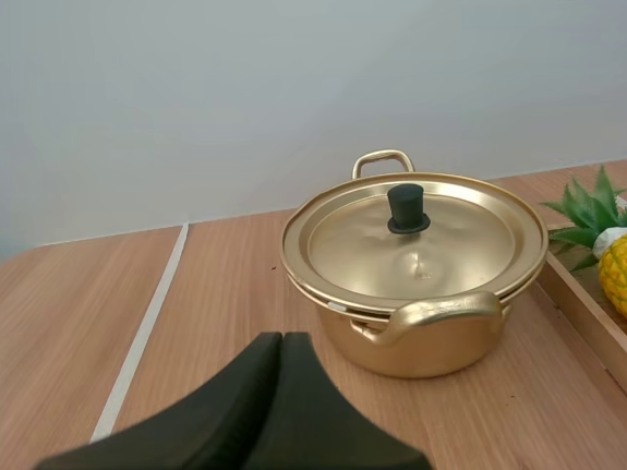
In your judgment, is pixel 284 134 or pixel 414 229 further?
pixel 284 134

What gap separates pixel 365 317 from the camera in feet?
0.715

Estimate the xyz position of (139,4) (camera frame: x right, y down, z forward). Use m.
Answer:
(-0.152, -0.202, 0.378)

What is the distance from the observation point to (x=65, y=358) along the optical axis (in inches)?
13.00

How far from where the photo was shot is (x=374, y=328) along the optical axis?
225 mm

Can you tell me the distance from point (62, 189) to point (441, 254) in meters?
0.416

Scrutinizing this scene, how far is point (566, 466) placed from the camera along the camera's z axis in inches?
7.98

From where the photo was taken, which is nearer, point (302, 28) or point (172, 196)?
point (302, 28)

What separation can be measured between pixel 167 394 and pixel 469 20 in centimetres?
40.9

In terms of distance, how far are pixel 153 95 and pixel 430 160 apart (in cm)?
29.4

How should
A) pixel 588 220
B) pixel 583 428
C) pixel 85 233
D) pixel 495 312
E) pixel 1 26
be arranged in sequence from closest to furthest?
pixel 495 312 → pixel 583 428 → pixel 588 220 → pixel 1 26 → pixel 85 233

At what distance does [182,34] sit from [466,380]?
37.2cm

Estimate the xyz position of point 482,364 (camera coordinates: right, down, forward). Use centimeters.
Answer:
(10.8, 8.3, 26.4)

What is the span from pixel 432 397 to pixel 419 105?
0.980 feet

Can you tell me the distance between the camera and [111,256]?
0.459 m

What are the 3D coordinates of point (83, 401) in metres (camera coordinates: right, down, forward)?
(-0.156, 0.114, 0.290)

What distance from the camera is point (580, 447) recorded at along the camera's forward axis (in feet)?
0.686

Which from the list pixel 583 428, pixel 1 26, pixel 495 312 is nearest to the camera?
pixel 495 312

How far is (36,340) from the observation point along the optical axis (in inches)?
13.95

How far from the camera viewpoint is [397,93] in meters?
0.428

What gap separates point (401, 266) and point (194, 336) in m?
0.177

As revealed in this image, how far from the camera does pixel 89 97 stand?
0.419 meters
